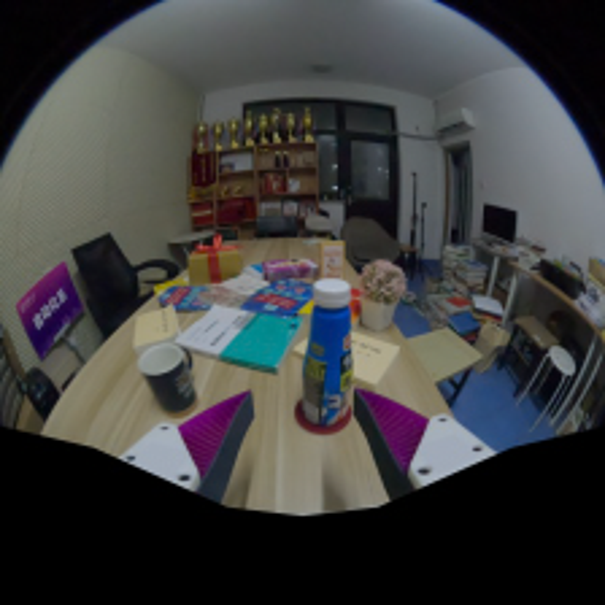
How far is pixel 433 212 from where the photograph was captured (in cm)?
329.1

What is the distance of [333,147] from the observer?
2.908m

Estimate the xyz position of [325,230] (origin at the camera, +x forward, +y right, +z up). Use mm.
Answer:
(2603, 244, 800)

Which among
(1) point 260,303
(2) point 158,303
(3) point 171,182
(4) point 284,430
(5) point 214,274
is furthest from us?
(3) point 171,182

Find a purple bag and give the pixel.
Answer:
(49,306)

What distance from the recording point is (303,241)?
1657 millimetres

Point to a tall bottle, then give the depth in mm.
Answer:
(328, 352), 263 mm

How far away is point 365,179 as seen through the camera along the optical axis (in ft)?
10.263

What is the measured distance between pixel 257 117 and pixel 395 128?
2.114 metres

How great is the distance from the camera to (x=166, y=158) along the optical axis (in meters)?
2.061

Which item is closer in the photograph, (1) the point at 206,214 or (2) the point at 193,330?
(2) the point at 193,330

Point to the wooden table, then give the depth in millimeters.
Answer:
(271,460), 260 millimeters

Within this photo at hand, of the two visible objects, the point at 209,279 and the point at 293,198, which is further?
the point at 293,198

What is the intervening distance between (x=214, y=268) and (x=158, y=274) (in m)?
1.998

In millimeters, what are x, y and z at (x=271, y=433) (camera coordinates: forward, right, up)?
(304, -48, -193)

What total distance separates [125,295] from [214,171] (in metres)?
2.340

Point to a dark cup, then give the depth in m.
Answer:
(168, 376), 0.284 m

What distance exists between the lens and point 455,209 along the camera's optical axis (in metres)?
3.151

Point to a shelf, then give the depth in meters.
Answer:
(257, 168), 2.801 meters

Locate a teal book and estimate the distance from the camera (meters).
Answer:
(263,341), 0.499 meters

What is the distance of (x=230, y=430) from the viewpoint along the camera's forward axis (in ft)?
0.334

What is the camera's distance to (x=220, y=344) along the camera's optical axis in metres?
0.488

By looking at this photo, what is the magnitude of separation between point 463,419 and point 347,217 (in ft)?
10.110
